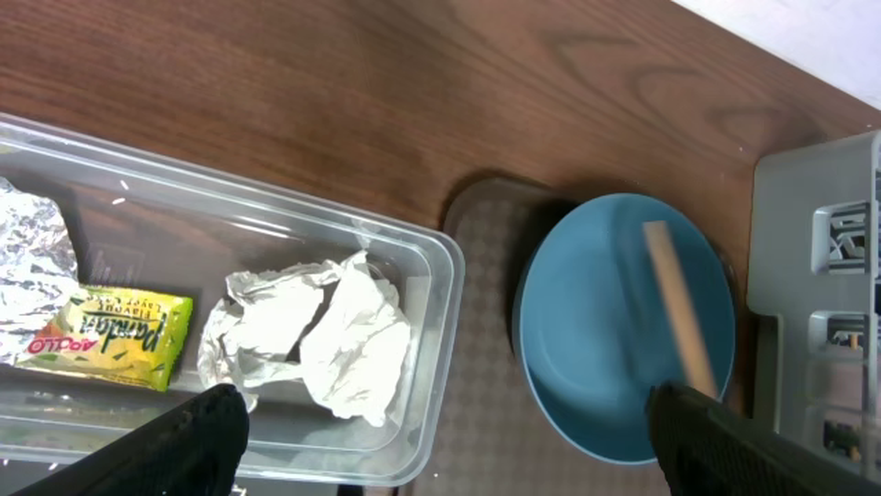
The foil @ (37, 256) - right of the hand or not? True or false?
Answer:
False
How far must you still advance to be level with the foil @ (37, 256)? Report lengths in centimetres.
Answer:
15.0
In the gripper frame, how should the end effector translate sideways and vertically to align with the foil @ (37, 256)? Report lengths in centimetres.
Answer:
left by 22.8; down by 4.1
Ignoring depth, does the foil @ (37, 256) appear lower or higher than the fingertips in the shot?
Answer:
Higher
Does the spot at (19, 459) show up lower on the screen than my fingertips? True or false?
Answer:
True
